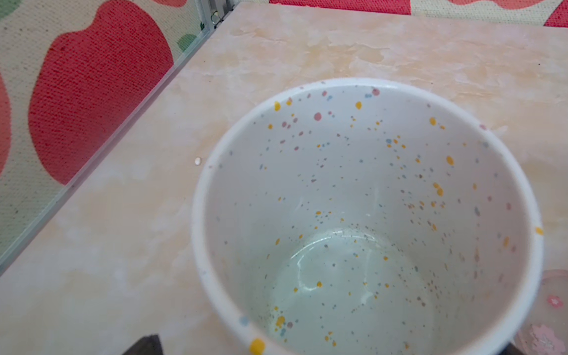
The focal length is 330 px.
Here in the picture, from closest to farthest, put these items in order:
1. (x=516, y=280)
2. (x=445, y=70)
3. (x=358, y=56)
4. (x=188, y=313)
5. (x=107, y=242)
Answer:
(x=516, y=280)
(x=188, y=313)
(x=107, y=242)
(x=445, y=70)
(x=358, y=56)

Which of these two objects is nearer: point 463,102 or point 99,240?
point 99,240

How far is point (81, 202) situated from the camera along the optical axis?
9.19 inches

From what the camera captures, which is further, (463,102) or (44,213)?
(44,213)

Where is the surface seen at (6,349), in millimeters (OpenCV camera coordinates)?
(-131, 77, 179)

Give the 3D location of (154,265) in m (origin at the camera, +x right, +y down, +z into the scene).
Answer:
(-0.070, 0.045, 0.198)

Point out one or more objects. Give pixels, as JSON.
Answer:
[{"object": "white cup", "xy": [362, 231]}]

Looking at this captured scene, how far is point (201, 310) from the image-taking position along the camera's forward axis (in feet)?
0.58

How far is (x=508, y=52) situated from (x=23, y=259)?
40.0cm

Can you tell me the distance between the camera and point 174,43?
1.357ft

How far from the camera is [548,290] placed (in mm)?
158

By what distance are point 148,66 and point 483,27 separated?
1.180ft

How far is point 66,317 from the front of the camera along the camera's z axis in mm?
186

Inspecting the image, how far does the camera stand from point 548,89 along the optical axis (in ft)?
0.82

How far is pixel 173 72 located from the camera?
1.337 ft

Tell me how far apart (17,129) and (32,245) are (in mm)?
98

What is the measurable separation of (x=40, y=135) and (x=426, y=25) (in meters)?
0.36

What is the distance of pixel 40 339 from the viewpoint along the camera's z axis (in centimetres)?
18.0
